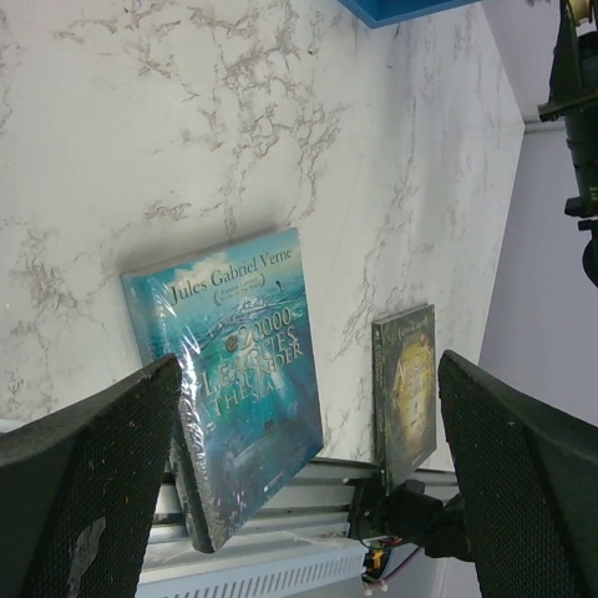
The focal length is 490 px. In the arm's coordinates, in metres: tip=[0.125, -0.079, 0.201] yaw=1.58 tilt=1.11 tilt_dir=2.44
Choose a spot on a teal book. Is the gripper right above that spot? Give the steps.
Teal book: at (226, 310)
Spot straight below the gripper: (26, 307)
Gap right in the picture ≈ 0.124 m
Gap up in the picture ≈ -0.016 m
Picture right, in the arm's axes = (cos(yaw), sin(yaw)) = (cos(1.58), sin(1.58)) = (-0.009, 1.000)
Picture up, in the arm's axes = (-sin(yaw), cos(yaw)) = (-1.000, -0.009)
Move = gap right · picture right + gap up · picture up = 0.124 · (-0.009, 1.000) + (-0.016) · (-1.000, -0.009) = (0.015, 0.124) m
Goal = tip + move = (0.125, -0.079) + (0.015, 0.124) = (0.140, 0.045) m
Distance to move = √(0.015² + 0.124²) = 0.125 m
Lined up (within 0.02 m)? 0.125 ≥ 0.02, so no
